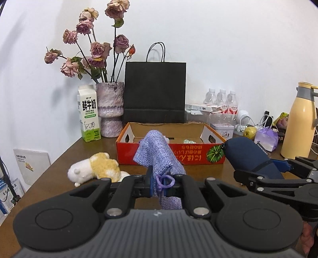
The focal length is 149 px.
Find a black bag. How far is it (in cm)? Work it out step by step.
Position in the image: (155, 91)
Endpoints: (123, 84), (185, 84)
Apparent size = 185 − 123 = 62 px
True size ≈ 25.0 cm
Depth = focal length × true size ÷ apparent size = 149 × 25.0 ÷ 62 = 60.1 cm
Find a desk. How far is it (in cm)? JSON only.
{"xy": [65, 158], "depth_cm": 42.2}
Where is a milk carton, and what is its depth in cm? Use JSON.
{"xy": [88, 113], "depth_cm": 54.8}
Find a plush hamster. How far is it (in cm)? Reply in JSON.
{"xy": [95, 168], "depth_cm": 30.9}
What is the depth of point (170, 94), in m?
0.59
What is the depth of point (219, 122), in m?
0.69
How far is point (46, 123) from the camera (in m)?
0.70
